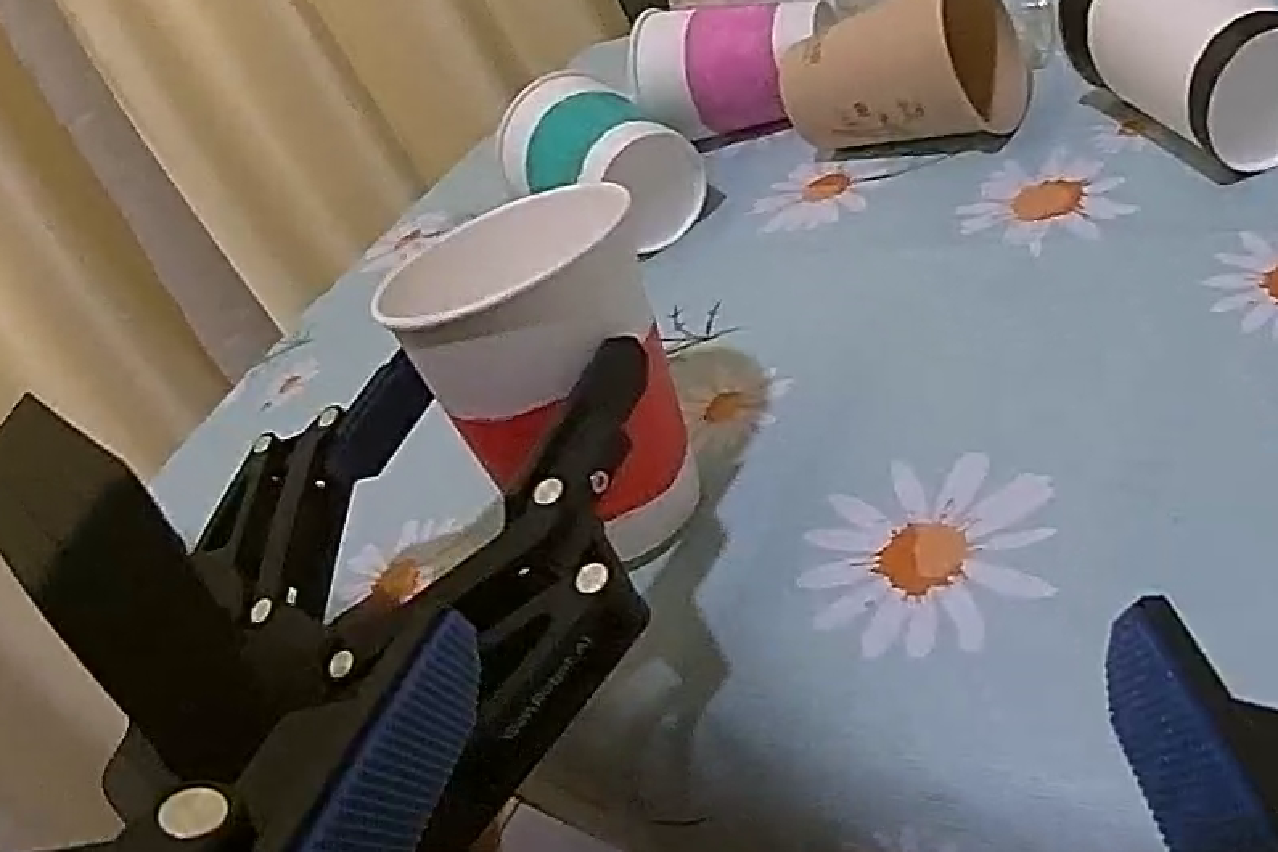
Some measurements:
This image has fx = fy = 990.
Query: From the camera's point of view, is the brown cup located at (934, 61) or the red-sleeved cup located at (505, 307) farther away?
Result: the brown cup
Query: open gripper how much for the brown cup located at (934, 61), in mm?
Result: roughly 56 millimetres
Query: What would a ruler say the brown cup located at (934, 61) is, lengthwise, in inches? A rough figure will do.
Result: roughly 4 inches
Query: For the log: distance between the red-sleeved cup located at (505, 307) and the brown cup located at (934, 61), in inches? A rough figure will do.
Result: roughly 8 inches
